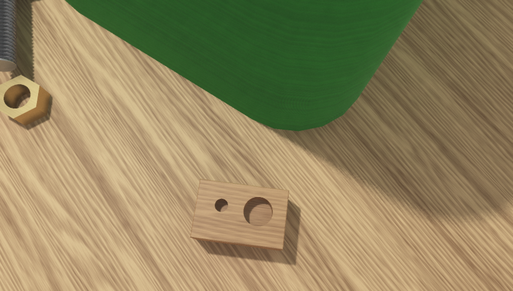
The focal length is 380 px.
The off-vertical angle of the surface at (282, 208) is 90°.
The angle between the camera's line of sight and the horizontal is 73°.
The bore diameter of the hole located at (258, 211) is 2 centimetres.
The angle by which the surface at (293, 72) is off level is 90°.
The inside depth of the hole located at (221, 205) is 1 centimetre.
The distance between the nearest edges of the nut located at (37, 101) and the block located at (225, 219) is 14 centimetres.
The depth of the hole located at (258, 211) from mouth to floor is 1 centimetre.
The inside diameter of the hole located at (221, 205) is 1 centimetre.
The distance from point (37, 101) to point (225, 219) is 18 centimetres.
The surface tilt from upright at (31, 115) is 0°.
